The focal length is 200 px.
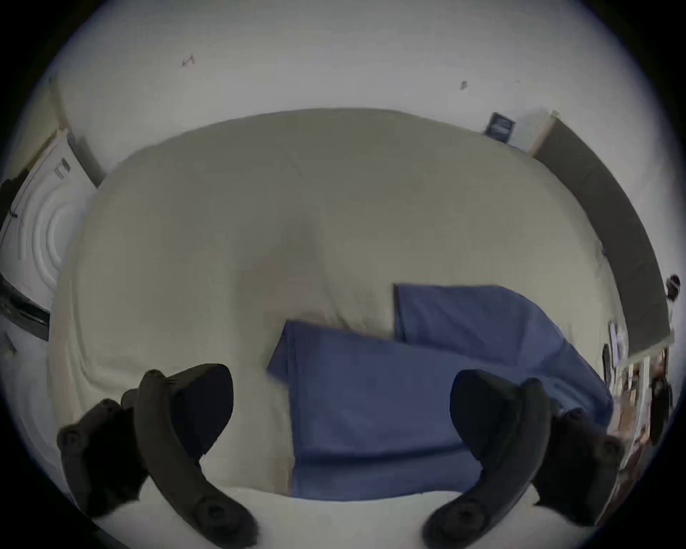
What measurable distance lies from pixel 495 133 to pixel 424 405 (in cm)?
114.3

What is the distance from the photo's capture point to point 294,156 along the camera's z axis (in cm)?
34.0

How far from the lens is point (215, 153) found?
1.142 feet

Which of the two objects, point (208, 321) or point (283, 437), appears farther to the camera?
point (208, 321)

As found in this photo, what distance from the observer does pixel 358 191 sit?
302mm

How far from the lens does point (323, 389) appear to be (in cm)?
17.7

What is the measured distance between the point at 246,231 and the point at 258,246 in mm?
34

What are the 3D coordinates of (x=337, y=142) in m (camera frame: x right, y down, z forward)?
(-0.013, -0.289, 0.379)

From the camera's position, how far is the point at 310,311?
0.687ft

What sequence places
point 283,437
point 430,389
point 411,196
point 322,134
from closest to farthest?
1. point 283,437
2. point 430,389
3. point 411,196
4. point 322,134

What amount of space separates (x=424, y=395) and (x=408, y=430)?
0.137 feet

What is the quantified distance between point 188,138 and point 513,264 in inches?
34.77

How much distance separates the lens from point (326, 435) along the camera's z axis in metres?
0.156

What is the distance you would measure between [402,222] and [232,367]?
28.4 cm

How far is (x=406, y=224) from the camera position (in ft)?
0.914

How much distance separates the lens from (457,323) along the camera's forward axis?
0.715 feet

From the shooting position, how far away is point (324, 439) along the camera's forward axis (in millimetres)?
154

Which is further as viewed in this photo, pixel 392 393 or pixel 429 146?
pixel 429 146

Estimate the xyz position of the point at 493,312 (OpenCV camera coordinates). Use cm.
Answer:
(20.7, 5.1, 22.6)

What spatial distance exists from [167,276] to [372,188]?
33.6 centimetres

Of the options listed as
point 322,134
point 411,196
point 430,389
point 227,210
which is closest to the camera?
point 430,389

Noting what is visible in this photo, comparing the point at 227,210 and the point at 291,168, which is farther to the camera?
the point at 291,168

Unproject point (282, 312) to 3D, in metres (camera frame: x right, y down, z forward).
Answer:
(-0.064, 0.039, 0.206)
